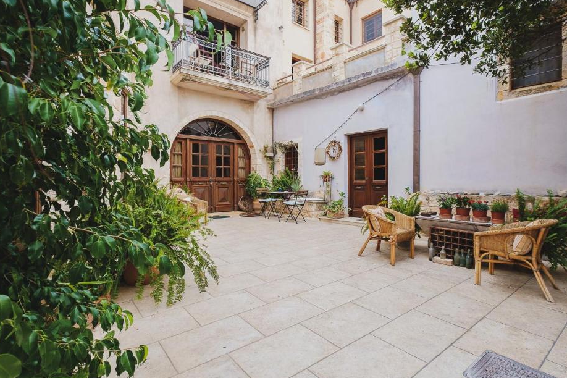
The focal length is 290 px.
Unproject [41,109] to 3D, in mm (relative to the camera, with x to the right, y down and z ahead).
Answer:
(-540, -178, 626)

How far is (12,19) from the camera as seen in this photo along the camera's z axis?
72 centimetres

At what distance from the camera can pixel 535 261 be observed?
107 inches

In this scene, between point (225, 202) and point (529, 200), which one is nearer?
point (529, 200)

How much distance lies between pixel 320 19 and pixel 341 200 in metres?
7.41

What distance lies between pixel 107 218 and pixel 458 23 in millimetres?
3520

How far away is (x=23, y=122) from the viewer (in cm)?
58

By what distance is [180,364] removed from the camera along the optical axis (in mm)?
1676

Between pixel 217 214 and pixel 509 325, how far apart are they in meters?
7.17

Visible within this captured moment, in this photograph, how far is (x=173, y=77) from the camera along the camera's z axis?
7.38 meters

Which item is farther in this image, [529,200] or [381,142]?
[381,142]

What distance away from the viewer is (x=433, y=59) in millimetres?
5427

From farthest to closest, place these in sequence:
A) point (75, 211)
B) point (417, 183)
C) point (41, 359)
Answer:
point (417, 183) > point (75, 211) > point (41, 359)

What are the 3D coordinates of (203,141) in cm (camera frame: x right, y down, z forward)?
(-235, -138, 834)

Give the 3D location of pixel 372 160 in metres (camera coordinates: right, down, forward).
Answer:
(2.16, -0.70, 6.98)

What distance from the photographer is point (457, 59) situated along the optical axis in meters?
5.30

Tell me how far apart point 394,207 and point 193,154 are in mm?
5794

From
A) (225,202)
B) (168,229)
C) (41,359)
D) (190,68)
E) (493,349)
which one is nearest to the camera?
(41,359)

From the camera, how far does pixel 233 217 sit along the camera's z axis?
7717mm

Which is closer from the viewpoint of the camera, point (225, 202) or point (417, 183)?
point (417, 183)

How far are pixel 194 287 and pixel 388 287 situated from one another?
1930 mm

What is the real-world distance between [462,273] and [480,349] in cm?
168

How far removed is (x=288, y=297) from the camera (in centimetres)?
261
